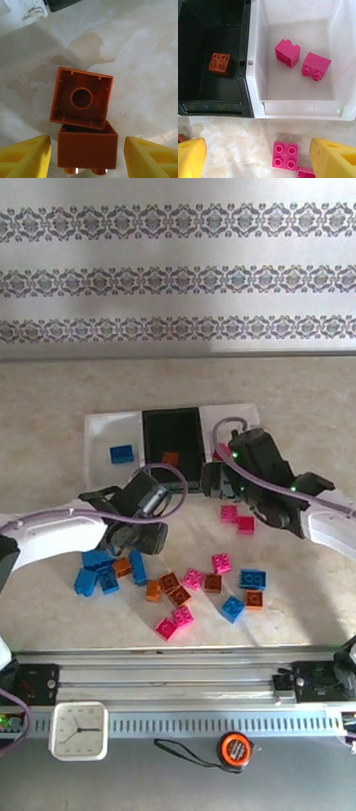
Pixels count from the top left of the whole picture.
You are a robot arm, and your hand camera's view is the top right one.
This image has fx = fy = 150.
[request] Looking down the gripper's axis, how far ahead of the tips is the black bin at <187, 44> (mm)?
[reply] 171mm.
[request] The black bin at <187, 44>: how far above or below the gripper axis, as the wrist camera sees it (mm)?
[reply] Up by 38mm.
[request] left/right distance from the fingertips to the black bin at <187, 44>
[mm]
[reply] Left by 111mm.
[request] Seen from my wrist camera, is the pink brick at <286, 154> above or below my line, and how far (mm)?
[reply] Down by 80mm.
[request] how far in front of the tool tip is the pink brick at <286, 154>, along the approach
[mm]
[reply] 61mm.
[request] Looking at the gripper, is the pink brick at <286, 154> off to its left or its right?
[reply] Right.
